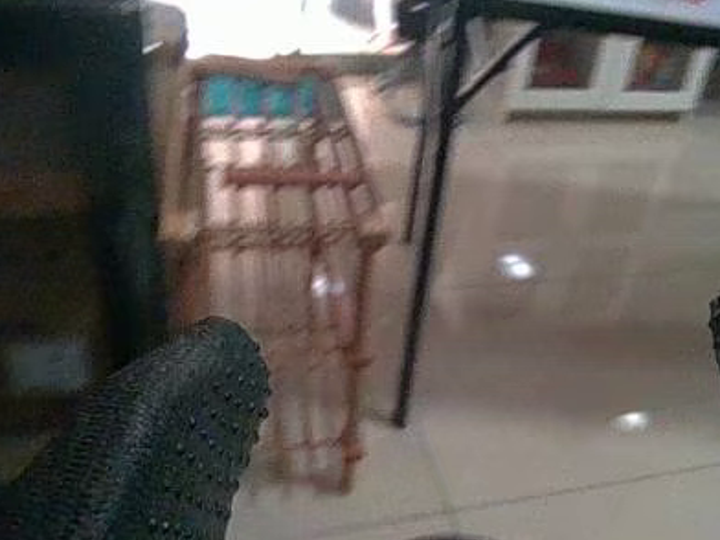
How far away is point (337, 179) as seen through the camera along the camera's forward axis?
2.909ft

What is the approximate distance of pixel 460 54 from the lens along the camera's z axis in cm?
87.8

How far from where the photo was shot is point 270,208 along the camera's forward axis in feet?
3.106

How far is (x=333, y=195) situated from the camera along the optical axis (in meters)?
0.939

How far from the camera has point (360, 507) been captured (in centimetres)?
103.8

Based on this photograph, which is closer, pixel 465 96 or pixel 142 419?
pixel 142 419

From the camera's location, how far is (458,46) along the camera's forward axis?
0.874 meters

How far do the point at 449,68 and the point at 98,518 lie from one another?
882 millimetres

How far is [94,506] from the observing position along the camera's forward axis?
0.064m

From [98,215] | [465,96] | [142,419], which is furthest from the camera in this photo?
[465,96]

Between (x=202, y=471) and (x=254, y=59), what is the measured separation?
115.3 centimetres

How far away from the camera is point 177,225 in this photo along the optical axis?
0.797m

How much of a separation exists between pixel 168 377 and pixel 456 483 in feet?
3.464

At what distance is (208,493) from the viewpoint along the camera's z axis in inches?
3.34

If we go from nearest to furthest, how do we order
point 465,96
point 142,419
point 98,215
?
1. point 142,419
2. point 98,215
3. point 465,96

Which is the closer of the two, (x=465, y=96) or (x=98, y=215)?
(x=98, y=215)

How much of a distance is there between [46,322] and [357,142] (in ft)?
1.521

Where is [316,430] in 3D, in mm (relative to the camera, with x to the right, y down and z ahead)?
(-64, 246, 1141)

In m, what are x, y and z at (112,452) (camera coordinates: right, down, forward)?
(-0.022, 0.017, 0.069)

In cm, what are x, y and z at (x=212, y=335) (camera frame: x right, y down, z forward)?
(-1.8, 0.8, 9.6)

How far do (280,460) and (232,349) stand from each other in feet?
3.414
